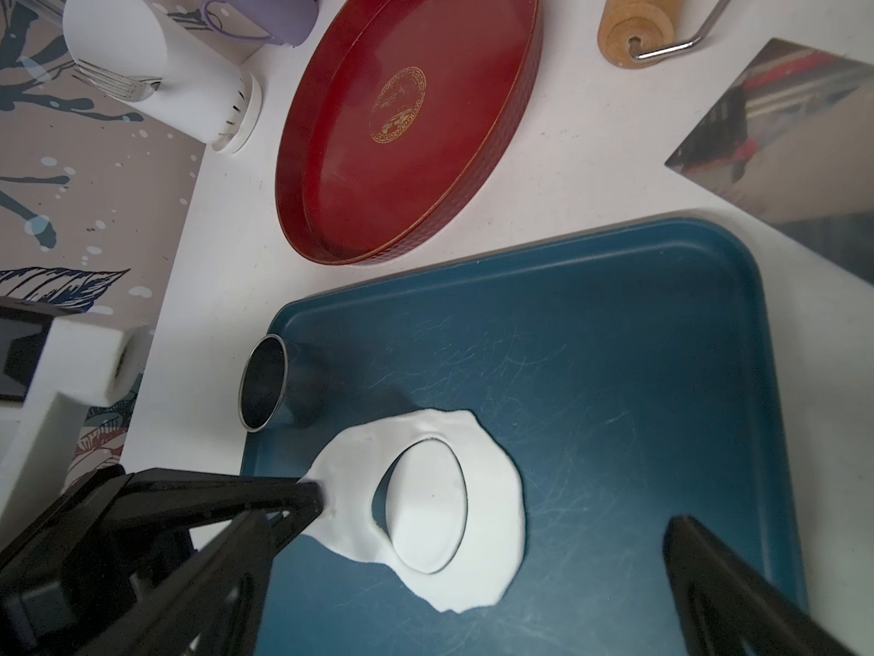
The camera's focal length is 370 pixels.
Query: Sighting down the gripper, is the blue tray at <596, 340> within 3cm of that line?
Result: Nope
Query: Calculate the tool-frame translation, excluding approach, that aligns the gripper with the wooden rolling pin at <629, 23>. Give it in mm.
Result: It's 74mm to the right and 133mm up in the gripper's frame.
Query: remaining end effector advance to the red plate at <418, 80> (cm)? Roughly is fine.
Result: Looks like 32cm.
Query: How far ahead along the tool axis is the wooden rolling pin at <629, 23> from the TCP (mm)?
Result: 174mm forward.
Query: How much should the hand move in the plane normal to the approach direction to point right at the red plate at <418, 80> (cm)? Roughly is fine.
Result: To center the red plate at <418, 80> on the tool axis, the gripper moves 6cm to the left and 12cm up.
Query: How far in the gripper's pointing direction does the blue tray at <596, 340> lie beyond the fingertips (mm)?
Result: 105mm ahead.
